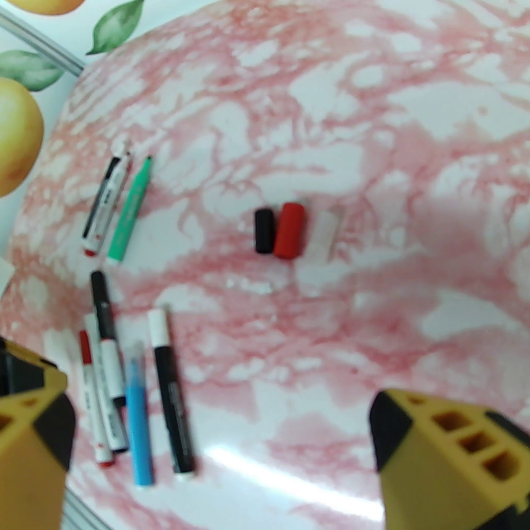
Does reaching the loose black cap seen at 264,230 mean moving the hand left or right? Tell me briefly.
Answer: It's right for the loose black cap seen at 264,230.
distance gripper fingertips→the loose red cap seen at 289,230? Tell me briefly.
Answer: The loose red cap seen at 289,230 is 15.9cm away.
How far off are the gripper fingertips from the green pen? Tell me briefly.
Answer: Looks like 28.2cm.
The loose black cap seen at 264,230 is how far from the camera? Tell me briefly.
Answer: Around 24.3cm.
